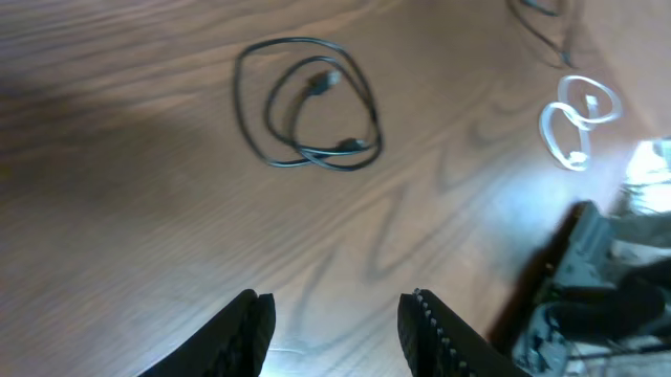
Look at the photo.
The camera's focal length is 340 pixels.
- checking depth order, the surface at (500, 82) or the surface at (334, 192) nearer the camera?
- the surface at (334, 192)
- How far away from the viewer does the surface at (193, 130) sit, in centimetres?
- 28.1 centimeters
- From where the camera sits, does the surface at (614, 318) lie nearer than the surface at (579, 175)? Return a boolean.
- true
- How far away does the surface at (584, 261) sit from the point where this was shot, in centimetres?
- 44.6 centimeters
